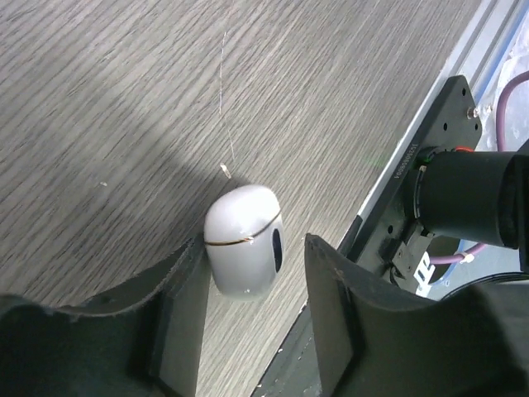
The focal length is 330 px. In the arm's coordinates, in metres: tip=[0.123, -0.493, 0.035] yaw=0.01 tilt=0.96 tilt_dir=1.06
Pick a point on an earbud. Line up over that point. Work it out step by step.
Earbud: pixel (243, 227)
Going straight down, the gripper lands at: (258, 240)
Gap right in the image ≈ -0.017 m
Gap up in the image ≈ 0.009 m
Image right, in the arm's axes = (cos(yaw), sin(yaw)) = (cos(0.01), sin(0.01)) = (1.000, 0.010)
Image up, in the arm's axes = (-sin(yaw), cos(yaw)) = (-0.010, 1.000)
Move = gap right × image right + gap up × image up = -0.017 × (1.000, 0.010) + 0.009 × (-0.010, 1.000) = (-0.017, 0.009) m
Target = tip + move = (0.123, -0.493) + (-0.017, 0.009) = (0.106, -0.484) m
Length of the move = √((-0.017)² + 0.009²) = 0.019 m
Lined up already (within 0.02 m)? 0.019 < 0.02, so yes
